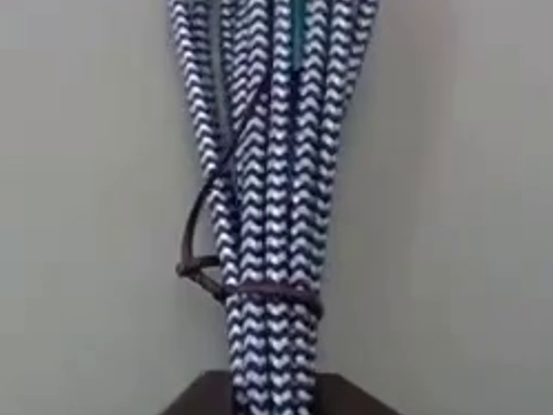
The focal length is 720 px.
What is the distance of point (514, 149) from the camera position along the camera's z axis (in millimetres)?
123

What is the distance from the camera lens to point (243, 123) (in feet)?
0.352

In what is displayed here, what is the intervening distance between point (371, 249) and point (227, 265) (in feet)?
0.084

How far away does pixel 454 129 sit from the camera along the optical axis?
124 millimetres

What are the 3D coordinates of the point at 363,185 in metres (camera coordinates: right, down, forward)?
(0.014, -0.003, 0.118)

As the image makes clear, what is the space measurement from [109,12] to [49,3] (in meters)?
0.010

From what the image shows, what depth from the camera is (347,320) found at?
109 mm

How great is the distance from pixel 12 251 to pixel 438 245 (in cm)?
6.6

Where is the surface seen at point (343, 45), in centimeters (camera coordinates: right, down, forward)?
(0.9, -2.3, 10.9)

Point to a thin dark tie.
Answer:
(236, 282)

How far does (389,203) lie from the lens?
4.64 inches

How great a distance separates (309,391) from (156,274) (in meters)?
0.030

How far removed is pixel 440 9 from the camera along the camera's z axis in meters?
0.130

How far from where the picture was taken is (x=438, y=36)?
12.9 centimetres

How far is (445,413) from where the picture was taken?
0.348ft
